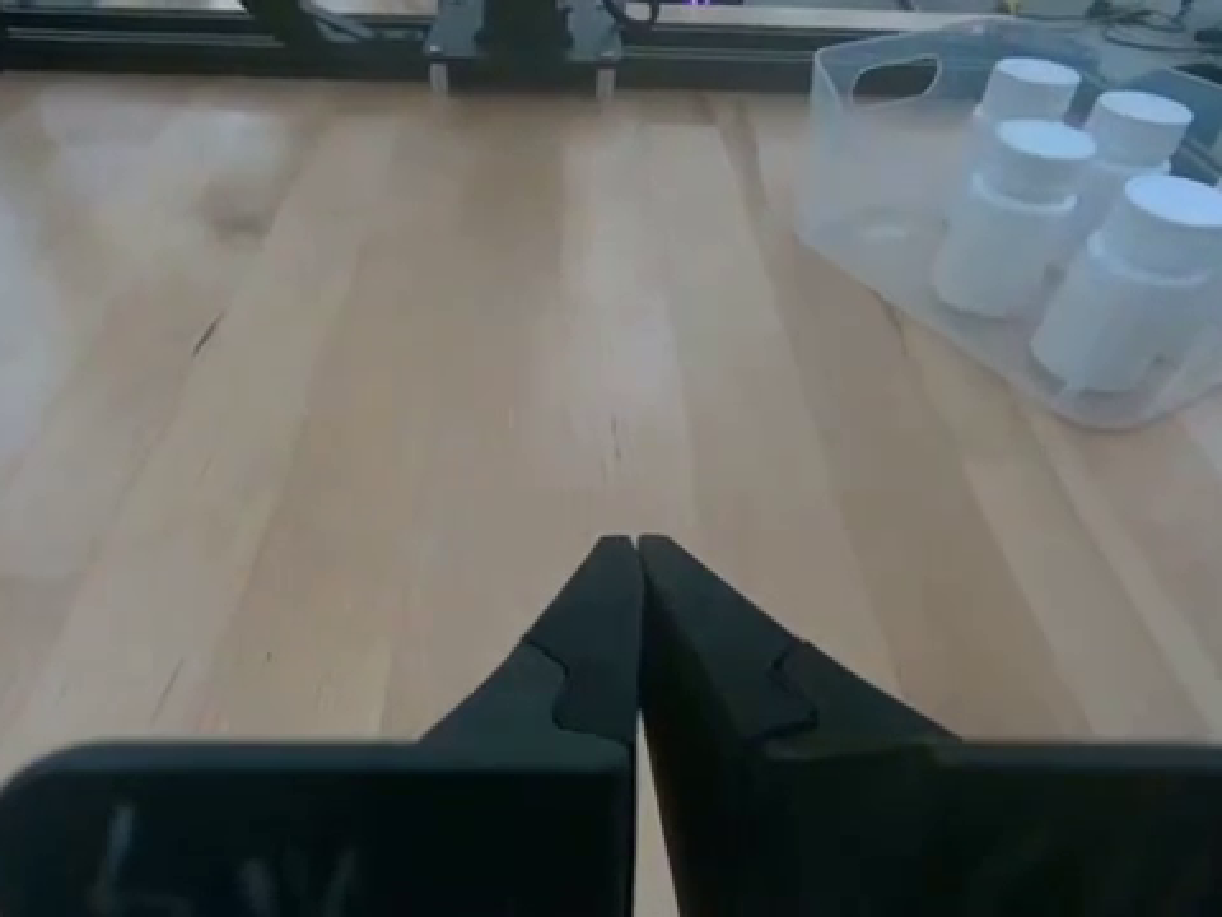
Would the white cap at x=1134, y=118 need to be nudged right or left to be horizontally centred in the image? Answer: Left
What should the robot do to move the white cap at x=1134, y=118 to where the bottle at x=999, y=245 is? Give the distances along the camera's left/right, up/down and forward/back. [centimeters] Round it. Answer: Left by 6 centimetres, then down by 5 centimetres, then back by 0 centimetres
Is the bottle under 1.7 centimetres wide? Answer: No
